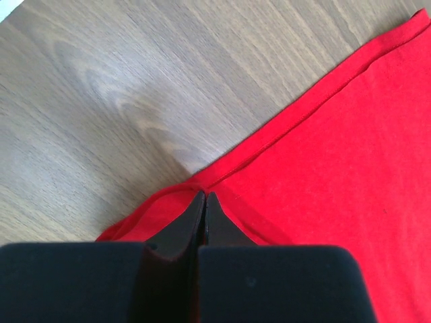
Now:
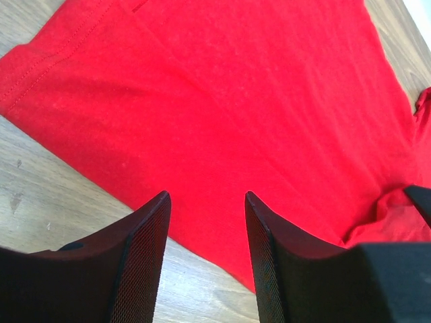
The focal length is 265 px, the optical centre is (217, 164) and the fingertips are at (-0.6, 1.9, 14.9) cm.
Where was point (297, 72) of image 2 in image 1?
[390, 219]
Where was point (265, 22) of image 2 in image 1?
[372, 169]
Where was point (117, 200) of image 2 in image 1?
out of view
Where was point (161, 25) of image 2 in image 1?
[267, 176]
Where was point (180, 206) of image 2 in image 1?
out of view
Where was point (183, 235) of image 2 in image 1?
out of view
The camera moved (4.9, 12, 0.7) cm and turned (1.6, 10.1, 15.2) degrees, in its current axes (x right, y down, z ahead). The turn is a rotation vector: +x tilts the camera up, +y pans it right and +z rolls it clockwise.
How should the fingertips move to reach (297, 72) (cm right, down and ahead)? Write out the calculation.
Match in image 1: (390, 219)
Lens distortion: small
With the camera's turn undone = (390, 219) rotated by (-1.6, -10.1, -15.2) degrees = (339, 184)
Parallax in y = 184 − 72 = 112 px
Pixels from centre = 184 − 164 = 20 px
Depth = (focal length × move down − pixels from centre × move ahead) / parallax = (265 × 12 − 20 × 0.7) / 112 = (3180 − 14) / 112 = 3166 / 112 = 28.3 cm
Right of the camera ≈ 8.6 cm
Down from the camera ≈ -10.0 cm
Offset = (right, down, depth) − fingertips = (8.6, -10.0, 28.3) − (-0.6, 1.9, 14.9) = (9.2, -11.9, 13.4) cm
If I closed now, would that point be between the fingertips? no
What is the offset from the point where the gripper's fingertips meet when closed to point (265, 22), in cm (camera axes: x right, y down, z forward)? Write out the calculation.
Match in image 1: (372, 169)
Lens distortion: small
With the camera's turn undone = (372, 169) rotated by (-1.6, -10.1, -15.2) degrees = (312, 144)
Parallax in y = 144 − 22 = 122 px
Pixels from centre = 144 − 164 = -20 px
Depth = (focal length × move down − pixels from centre × move ahead) / parallax = (265 × 12 − (-20) × 0.7) / 122 = (3180 − (-14)) / 122 = 3194 / 122 = 26.2 cm
Right of the camera ≈ 4.8 cm
Down from the camera ≈ -14.3 cm
Offset = (right, down, depth) − fingertips = (4.8, -14.3, 26.2) − (-0.6, 1.9, 14.9) = (5.4, -16.2, 11.3) cm
If I closed now, would that point be between the fingertips? no
